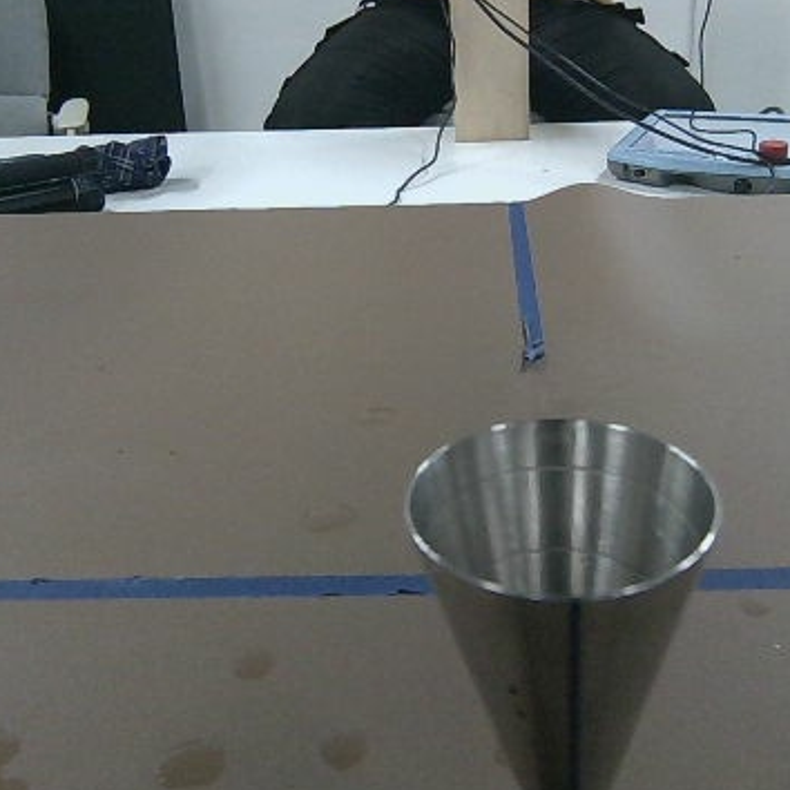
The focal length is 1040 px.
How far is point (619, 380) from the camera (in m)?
0.450
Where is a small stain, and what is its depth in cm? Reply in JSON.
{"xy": [195, 764], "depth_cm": 26.0}
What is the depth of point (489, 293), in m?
0.549
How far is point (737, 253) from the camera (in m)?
0.590
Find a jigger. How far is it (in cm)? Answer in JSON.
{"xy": [561, 534], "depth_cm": 17.6}
